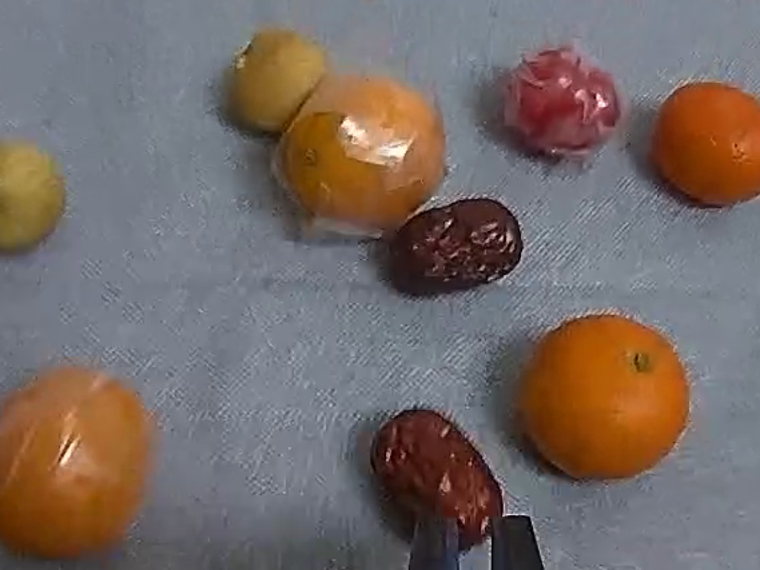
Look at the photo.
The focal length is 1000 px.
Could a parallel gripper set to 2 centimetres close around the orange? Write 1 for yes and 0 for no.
0

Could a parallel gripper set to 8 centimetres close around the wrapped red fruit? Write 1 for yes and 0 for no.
1

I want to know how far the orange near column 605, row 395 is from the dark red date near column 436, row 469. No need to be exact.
4 centimetres

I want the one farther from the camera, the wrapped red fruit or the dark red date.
the wrapped red fruit

